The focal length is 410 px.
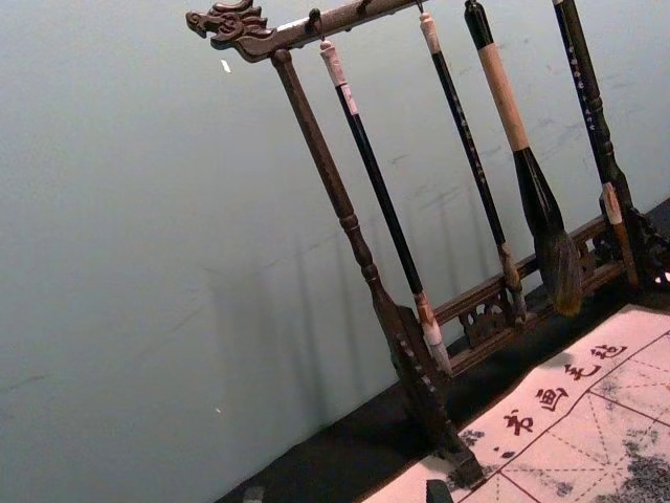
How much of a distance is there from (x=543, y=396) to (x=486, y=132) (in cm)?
26.3

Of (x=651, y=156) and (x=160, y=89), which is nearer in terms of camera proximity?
(x=160, y=89)

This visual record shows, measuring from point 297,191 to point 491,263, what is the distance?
0.213m

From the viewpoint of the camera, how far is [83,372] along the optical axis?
0.310m

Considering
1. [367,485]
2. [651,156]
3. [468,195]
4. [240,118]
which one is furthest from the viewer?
[651,156]

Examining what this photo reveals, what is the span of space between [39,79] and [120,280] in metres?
0.154

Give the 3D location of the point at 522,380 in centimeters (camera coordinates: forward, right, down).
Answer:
(28.5, 13.0, 9.4)

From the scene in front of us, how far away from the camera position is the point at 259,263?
1.132 feet

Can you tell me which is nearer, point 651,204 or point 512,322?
point 512,322

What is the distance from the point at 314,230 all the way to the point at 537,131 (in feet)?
0.926

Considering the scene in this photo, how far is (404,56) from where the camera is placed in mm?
381

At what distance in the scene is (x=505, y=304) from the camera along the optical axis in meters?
0.292

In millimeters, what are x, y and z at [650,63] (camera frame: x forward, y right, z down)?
(491, 377, -218)

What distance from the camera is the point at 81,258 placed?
0.998 feet

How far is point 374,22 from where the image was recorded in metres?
0.367

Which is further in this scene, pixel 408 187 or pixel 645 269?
pixel 408 187

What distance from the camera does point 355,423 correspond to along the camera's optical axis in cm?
33.7

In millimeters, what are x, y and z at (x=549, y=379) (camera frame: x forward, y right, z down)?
(278, 144, 91)

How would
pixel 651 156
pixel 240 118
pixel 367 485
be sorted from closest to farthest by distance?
pixel 367 485 → pixel 240 118 → pixel 651 156

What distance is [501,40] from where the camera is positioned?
42.7cm

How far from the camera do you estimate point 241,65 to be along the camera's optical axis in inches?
13.08

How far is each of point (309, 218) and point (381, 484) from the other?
0.209 metres

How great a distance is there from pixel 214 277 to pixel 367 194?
0.150 m
